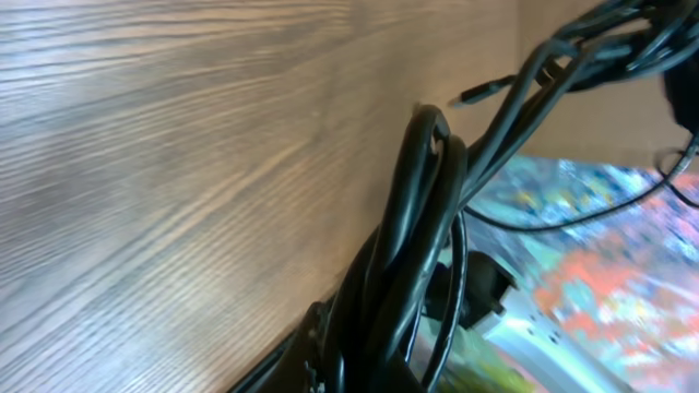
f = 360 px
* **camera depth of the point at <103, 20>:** 231 mm
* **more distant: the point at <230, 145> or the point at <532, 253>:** the point at <532, 253>
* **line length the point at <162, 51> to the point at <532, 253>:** 1045 mm
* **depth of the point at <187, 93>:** 279 mm
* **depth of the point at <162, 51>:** 261 mm
